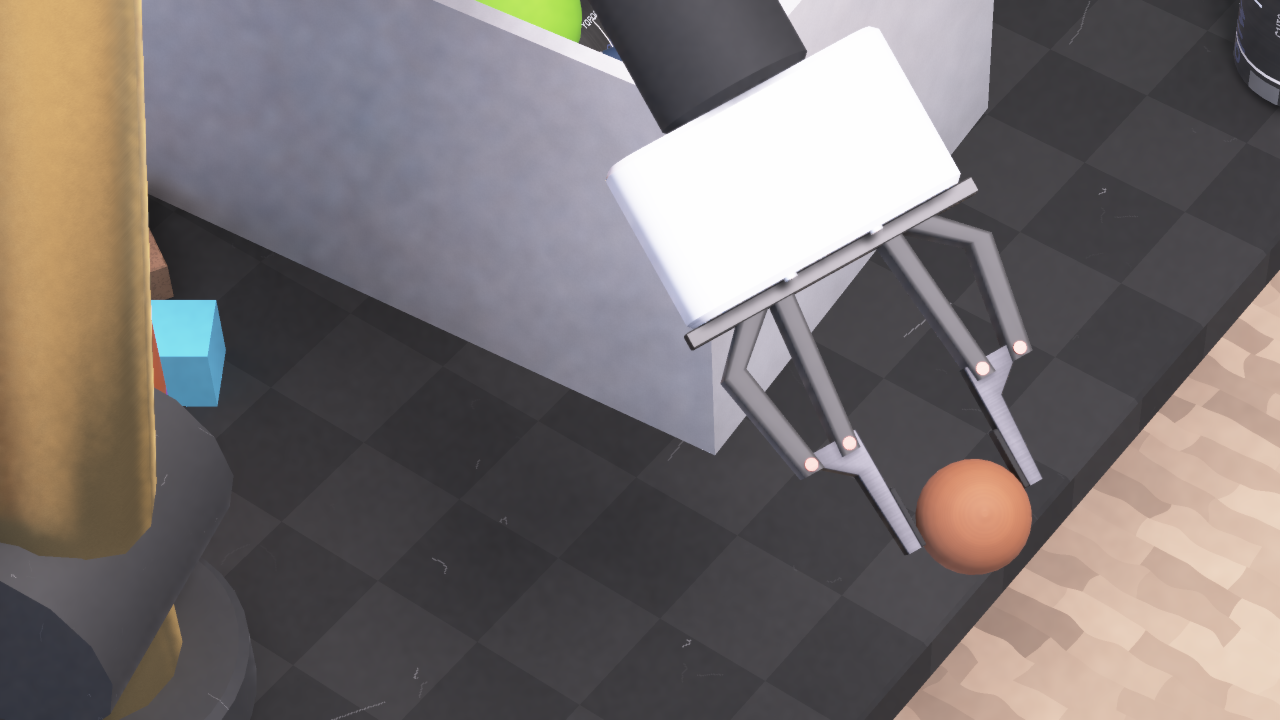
Estimate how far from the lens pixel (850,9) is. Measure in metres. Use a full sentence.
Answer: The camera sees pixel (850,9) at a depth of 1.51 m.
need distance pixel (141,135) to pixel (149,603)
Measure in metres. Use a full sentence.
Answer: The vector from pixel (141,135) to pixel (149,603) has a length of 0.25 m.
distance from camera to pixel (1207,81), in metres? Use a full sentence.
Answer: Along the camera's viewing axis, pixel (1207,81) is 1.72 m out.
Could you check which is nearer to the camera, pixel (149,603) or the ball at (973,516)? Use a full sentence.
Answer: In the comparison between pixel (149,603) and the ball at (973,516), the closer to the camera is the ball at (973,516).
Which is farther out, pixel (141,135) or pixel (269,55)? Use a full sentence.
Answer: Between pixel (269,55) and pixel (141,135), the one that lies farther from the camera is pixel (269,55).
Would you say pixel (158,360) is behind pixel (1247,627), depth-wise, from the camera's view?
Answer: No.
